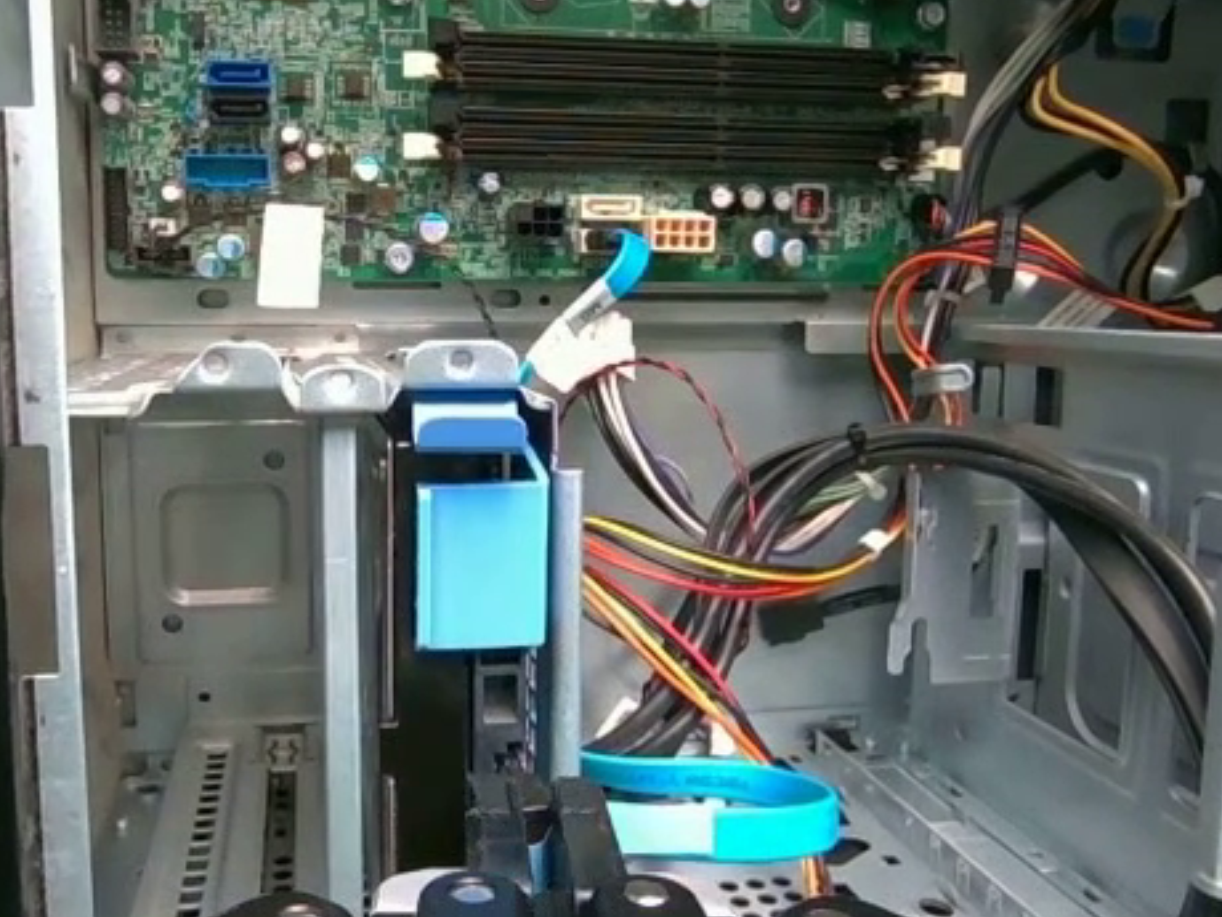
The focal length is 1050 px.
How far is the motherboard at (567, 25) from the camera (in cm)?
30.0
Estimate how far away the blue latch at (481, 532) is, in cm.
16.4
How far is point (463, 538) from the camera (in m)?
0.162
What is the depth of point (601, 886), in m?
0.118
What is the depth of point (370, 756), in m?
0.172
